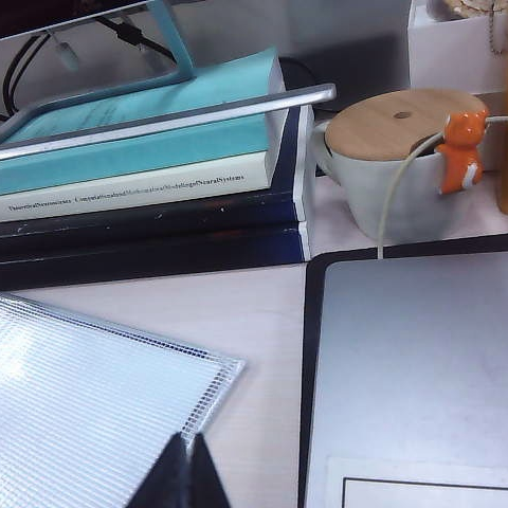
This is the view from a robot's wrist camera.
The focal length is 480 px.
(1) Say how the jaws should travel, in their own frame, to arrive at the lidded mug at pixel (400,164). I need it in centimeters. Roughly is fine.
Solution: It's 10 centimeters to the right, 3 centimeters down and 22 centimeters forward.
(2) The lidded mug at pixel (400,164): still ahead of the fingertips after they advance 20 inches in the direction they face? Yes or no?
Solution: no
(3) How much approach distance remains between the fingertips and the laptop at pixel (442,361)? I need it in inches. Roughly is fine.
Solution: The laptop at pixel (442,361) is 4 inches ahead.
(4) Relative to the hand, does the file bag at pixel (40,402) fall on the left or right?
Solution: From what I can see, left.
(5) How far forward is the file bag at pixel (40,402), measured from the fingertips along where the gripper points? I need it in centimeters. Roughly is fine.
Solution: The file bag at pixel (40,402): 14 centimeters.
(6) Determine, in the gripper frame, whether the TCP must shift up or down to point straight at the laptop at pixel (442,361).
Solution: In the tool frame, the vertical direction toward the laptop at pixel (442,361) is down.
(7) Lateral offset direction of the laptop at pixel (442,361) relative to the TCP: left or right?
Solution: Right, I think.
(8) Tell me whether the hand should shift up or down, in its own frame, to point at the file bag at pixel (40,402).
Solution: In the gripper's frame, pointing straight at the file bag at pixel (40,402) requires the gripper to move down.
